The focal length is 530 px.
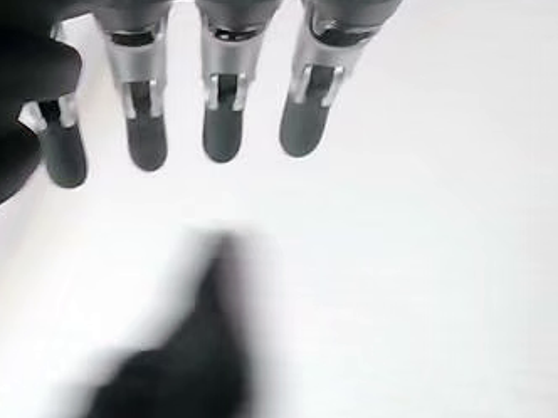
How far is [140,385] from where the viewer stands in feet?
0.46

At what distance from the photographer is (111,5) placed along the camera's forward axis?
0.339 ft

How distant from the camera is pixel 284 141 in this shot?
17.7cm

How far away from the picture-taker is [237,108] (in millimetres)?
170

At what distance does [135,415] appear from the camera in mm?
137

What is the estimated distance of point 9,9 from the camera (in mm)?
51

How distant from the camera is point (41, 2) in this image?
5.4 cm

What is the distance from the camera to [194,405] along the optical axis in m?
0.14

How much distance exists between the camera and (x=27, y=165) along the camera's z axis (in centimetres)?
6.1
